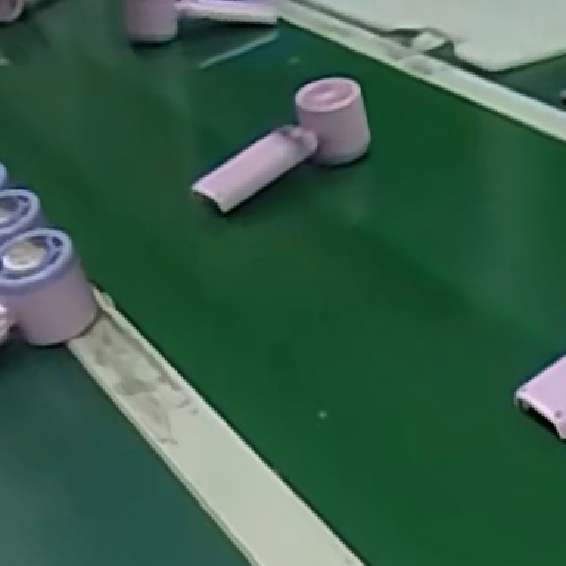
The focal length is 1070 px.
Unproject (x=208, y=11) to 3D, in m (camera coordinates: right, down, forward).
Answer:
(-0.086, -0.316, 1.245)

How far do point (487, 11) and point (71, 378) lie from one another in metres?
0.773

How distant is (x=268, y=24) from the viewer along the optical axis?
3.944ft

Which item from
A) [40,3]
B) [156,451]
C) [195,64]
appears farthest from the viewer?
[40,3]

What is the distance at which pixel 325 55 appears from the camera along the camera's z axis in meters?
1.163

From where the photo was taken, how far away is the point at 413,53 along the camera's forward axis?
1112 millimetres

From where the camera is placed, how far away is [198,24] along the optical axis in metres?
1.228

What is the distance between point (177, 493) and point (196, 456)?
27 millimetres

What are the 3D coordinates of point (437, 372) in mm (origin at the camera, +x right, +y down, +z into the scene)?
(203, 117, 1396)

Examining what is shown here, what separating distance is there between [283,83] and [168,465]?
71.0cm

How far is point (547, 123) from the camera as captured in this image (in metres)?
0.913

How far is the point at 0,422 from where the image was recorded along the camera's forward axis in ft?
2.125

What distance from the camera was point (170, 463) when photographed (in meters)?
0.604

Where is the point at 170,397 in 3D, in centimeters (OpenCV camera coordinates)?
(-6.6, 6.8, 64.4)

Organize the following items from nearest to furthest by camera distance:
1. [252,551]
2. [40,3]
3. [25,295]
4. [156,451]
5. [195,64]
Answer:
[252,551], [156,451], [25,295], [195,64], [40,3]

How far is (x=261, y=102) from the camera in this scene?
1.272 m

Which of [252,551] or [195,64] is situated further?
[195,64]

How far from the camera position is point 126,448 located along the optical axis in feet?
2.022

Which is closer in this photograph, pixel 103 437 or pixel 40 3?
pixel 103 437

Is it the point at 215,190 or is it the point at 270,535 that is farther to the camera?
the point at 215,190

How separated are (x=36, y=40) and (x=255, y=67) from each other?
347mm

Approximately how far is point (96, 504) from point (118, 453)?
34mm

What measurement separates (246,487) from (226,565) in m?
0.054
